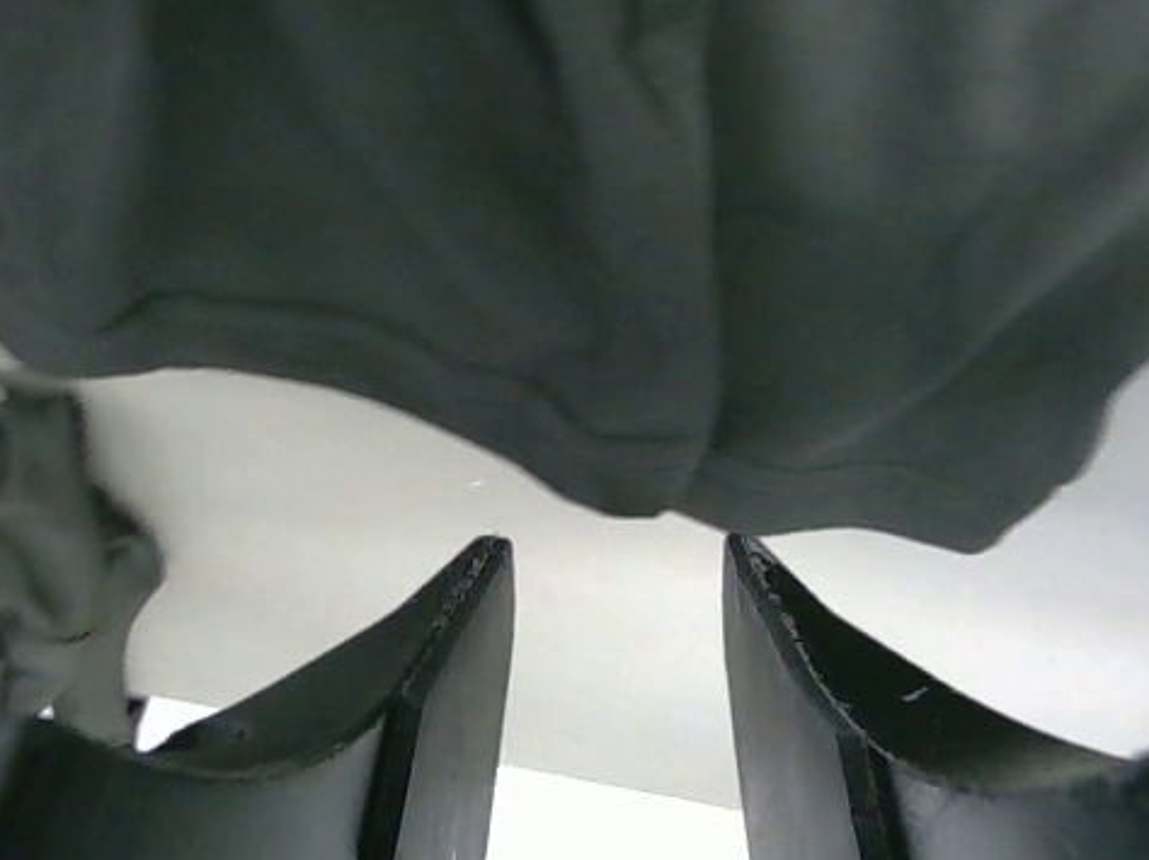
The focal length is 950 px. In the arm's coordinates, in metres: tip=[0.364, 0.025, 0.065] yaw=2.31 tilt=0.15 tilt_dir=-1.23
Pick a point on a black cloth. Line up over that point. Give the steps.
Black cloth: pixel (759, 195)
Spot straight below the gripper: (639, 424)
Error right in the image: about 0.017 m
Error up in the image: about 0.038 m
Image right, in the arm's axes = (cos(yaw), sin(yaw)) = (cos(2.31), sin(2.31)) = (-0.674, 0.739)
Image up, in the arm's axes = (-sin(yaw), cos(yaw)) = (-0.739, -0.674)
Move = error right * image right + error up * image up = 0.017 * (-0.674, 0.739) + 0.038 * (-0.739, -0.674) = (-0.040, -0.013) m
Target = tip + move = (0.364, 0.025) + (-0.040, -0.013) = (0.324, 0.012) m
Distance to move = sqrt((-0.040)^2 + (-0.013)^2) = 0.042 m
Lined up before moving (within 0.02 m)? 0.042 >= 0.02, so no
